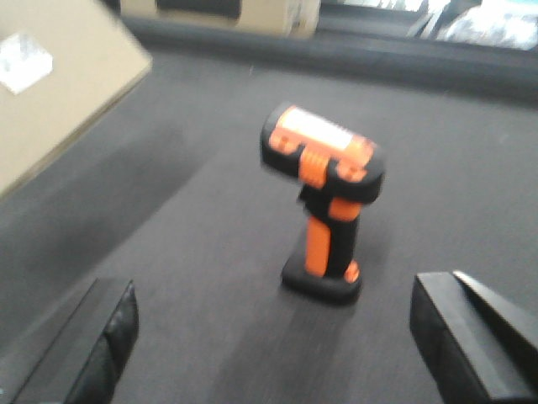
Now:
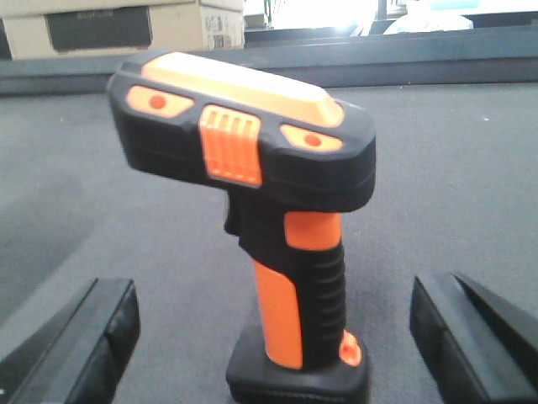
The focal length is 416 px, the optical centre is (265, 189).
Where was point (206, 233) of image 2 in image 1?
[271, 190]
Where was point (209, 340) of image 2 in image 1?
[270, 255]
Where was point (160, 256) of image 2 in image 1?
[241, 199]
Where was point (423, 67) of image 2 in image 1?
[467, 80]
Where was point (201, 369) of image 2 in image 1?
[265, 269]
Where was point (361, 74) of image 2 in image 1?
[412, 76]
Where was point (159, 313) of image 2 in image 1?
[240, 234]
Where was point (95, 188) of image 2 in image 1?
[193, 140]
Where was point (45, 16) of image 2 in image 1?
out of view
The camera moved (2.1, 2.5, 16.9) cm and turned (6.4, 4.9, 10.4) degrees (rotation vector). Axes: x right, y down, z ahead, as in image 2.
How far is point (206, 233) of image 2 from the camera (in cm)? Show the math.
In image 1: (271, 190)
Lens distortion: small
With the camera's turn undone = (271, 190) rotated by (-6.4, -4.9, -10.4) degrees = (240, 239)
Shift in x = 240 - 206 = 34 px
Pixels from centre = 240 - 265 = -25 px
Depth = (focal length * move right - pixels from centre * move ahead) / shift = (416 * 2.1 - (-25) * 16.9) / 34 = (873.6 - (-422.5)) / 34 = 1296.1 / 34 = 38.1 cm
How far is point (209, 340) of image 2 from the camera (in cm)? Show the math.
In image 1: (270, 255)
Lens distortion: small
With the camera's turn undone = (270, 255) rotated by (-6.4, -4.9, -10.4) degrees = (251, 305)
Shift in x = 251 - 209 = 42 px
Pixels from centre = 251 - 265 = -14 px
Depth = (focal length * move right - pixels from centre * move ahead) / shift = (416 * 2.1 - (-14) * 16.9) / 42 = (873.6 - (-236.6)) / 42 = 1110.2 / 42 = 26.4 cm
